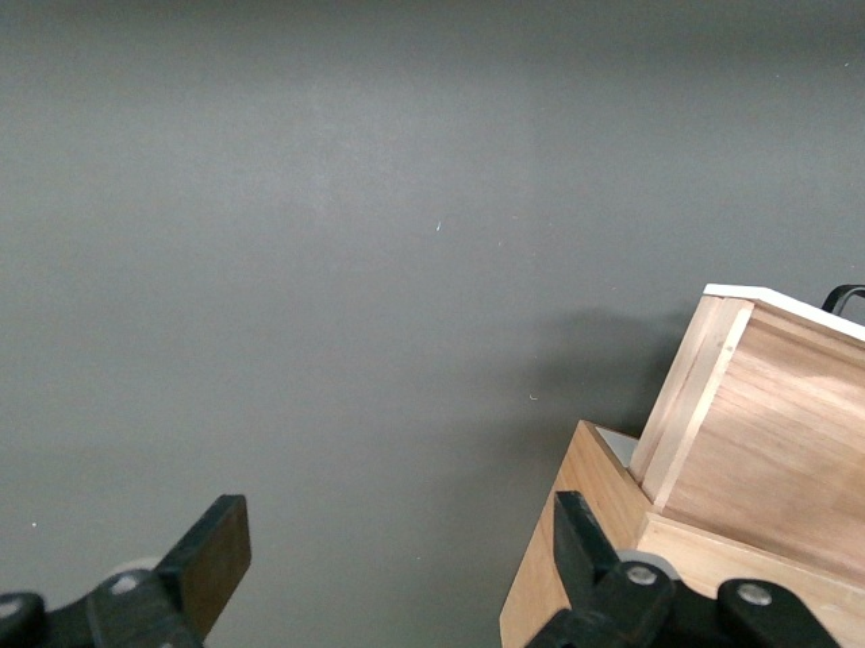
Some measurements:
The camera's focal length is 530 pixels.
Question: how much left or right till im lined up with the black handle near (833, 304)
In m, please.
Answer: 0.306 m to the right

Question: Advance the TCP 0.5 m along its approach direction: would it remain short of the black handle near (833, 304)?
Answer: no

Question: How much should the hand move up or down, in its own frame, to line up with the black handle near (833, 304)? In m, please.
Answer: 0.061 m up

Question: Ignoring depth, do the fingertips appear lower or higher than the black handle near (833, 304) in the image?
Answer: lower

